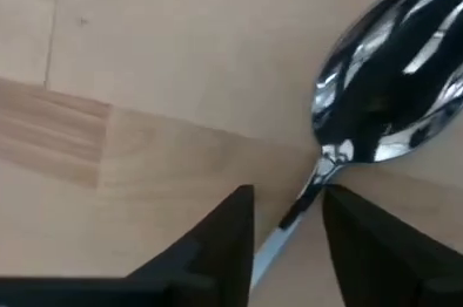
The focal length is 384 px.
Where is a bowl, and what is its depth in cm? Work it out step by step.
Position in the image: (409, 62)
Edge pixels: (361, 16), (458, 113)
Apparent span = √((458 - 361)² + (113 - 16)²) = 137 px
Actual span ≈ 3.5 cm
Depth = focal length × actual span / apparent span = 384 × 3.5 / 137 = 9.8 cm
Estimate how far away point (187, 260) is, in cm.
6.3
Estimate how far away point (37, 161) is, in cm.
12.4
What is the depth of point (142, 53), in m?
0.116
